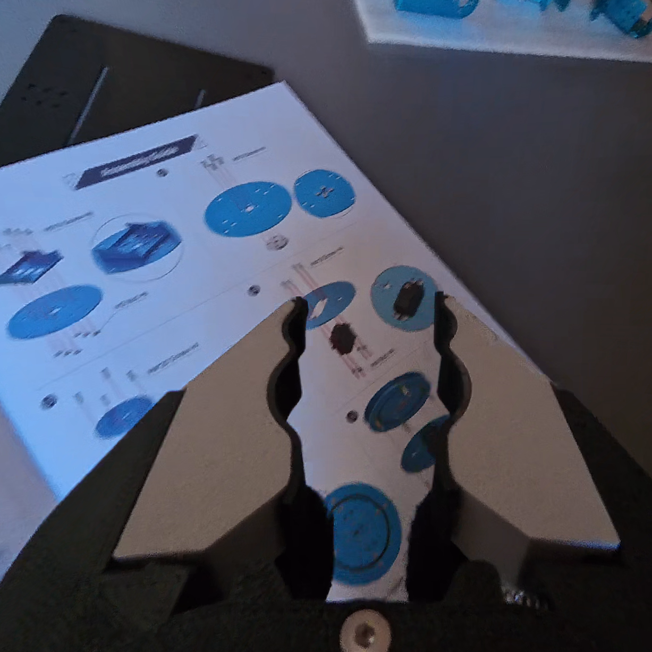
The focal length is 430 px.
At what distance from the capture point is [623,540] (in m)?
0.058

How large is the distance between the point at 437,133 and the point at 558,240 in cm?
11.0

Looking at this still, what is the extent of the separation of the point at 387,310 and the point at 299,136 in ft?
0.414

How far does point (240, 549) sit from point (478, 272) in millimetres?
220

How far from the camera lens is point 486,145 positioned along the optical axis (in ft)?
0.957

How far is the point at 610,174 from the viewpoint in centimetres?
29.8

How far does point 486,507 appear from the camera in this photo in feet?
0.213

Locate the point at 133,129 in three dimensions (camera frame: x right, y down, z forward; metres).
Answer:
(-0.104, -0.108, 0.256)

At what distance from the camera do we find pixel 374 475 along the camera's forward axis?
191 millimetres

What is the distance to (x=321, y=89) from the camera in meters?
0.293

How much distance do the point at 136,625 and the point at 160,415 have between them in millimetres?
40

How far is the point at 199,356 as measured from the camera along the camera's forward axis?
205mm

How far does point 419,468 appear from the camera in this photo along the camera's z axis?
0.195m

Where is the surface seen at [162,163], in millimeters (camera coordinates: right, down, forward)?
(-86, -88, 248)

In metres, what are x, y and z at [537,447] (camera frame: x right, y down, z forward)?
(0.039, 0.023, 0.074)

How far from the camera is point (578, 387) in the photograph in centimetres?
22.3
